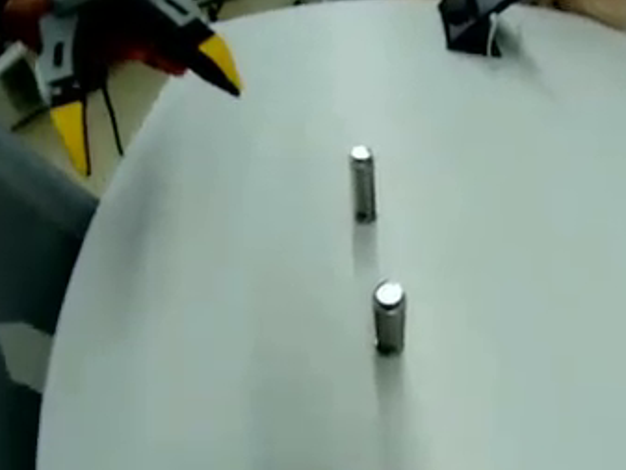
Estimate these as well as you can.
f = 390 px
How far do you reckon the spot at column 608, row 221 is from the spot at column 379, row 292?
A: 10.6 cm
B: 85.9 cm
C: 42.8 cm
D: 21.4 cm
D
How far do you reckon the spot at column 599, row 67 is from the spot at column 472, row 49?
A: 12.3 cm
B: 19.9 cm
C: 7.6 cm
B
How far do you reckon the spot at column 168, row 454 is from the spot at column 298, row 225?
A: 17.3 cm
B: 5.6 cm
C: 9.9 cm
A
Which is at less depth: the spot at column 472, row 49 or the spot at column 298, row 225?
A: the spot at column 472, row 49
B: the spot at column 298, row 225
B
